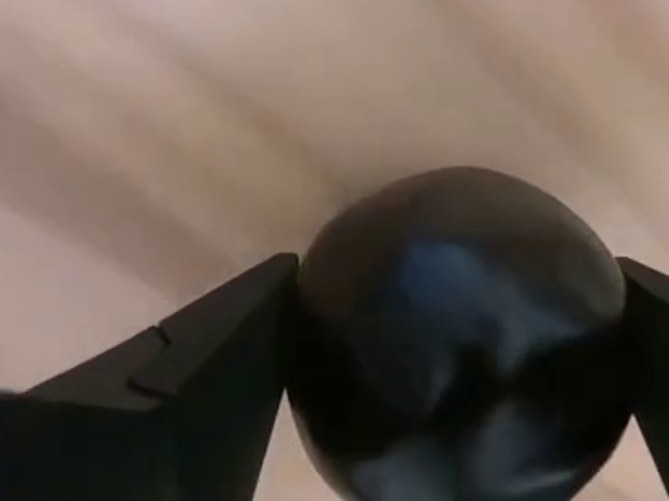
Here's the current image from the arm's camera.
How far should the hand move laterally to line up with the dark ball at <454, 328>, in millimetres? Laterally, the dark ball at <454, 328> lies away from the gripper tips by 4 mm left.
